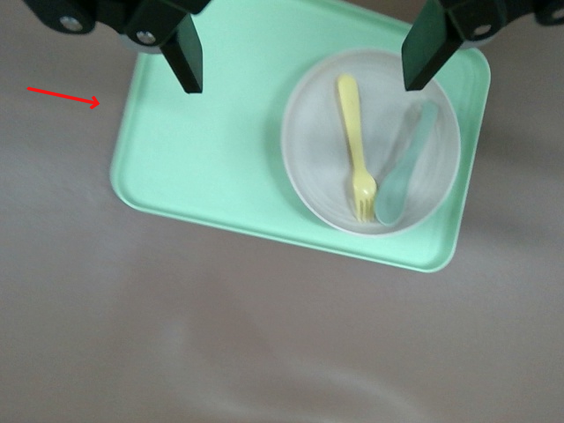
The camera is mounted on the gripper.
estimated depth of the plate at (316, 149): 14.4in
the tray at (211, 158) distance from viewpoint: 13.8in
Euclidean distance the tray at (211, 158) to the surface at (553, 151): 16.4in
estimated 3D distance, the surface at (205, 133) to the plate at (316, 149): 4.6in
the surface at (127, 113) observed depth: 13.2in
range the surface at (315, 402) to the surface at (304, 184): 9.5in
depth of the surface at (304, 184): 14.3in
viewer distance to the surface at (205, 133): 13.8in
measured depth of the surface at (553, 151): 16.6in
